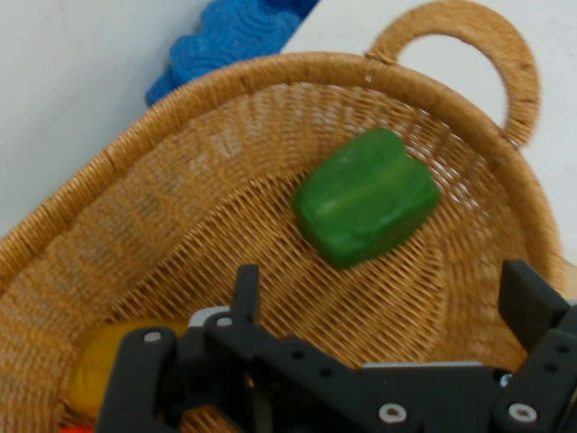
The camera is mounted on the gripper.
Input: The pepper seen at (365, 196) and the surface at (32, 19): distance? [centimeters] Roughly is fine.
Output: 32 cm
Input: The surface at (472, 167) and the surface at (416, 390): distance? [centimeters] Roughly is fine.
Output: 25 cm
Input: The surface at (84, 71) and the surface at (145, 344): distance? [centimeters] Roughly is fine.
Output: 43 cm
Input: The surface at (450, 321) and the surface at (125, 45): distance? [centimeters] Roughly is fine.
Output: 39 cm
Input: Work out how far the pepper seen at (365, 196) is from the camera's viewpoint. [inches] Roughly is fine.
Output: 12 in
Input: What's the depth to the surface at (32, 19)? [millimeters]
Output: 436 mm
